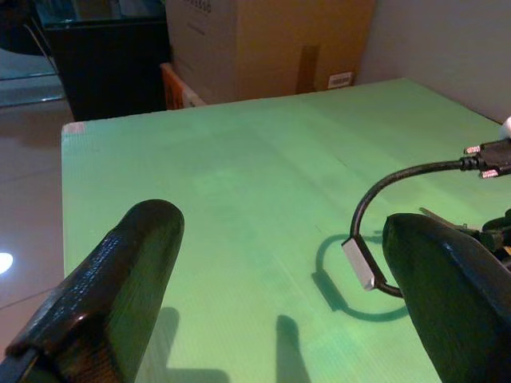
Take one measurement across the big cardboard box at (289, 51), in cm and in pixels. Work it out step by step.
Physical size ≈ 43.1 cm
Opposite edges: (172, 51), (362, 51)
Size in the image = 362 − 172 = 190 px
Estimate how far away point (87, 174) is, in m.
0.31
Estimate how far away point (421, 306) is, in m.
0.08
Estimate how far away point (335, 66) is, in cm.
65.4
